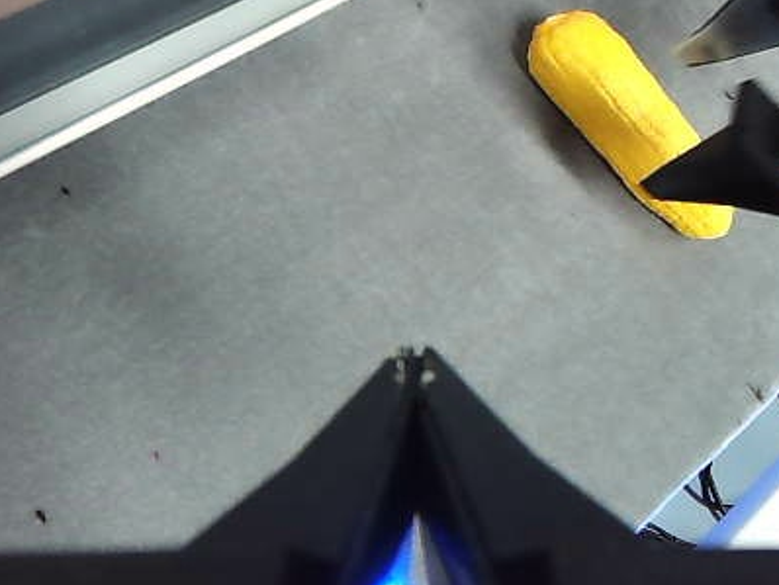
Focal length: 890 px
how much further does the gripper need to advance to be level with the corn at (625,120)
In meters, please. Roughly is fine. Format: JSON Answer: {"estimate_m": 0.30}
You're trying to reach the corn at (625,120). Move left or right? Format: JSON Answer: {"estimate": "right"}
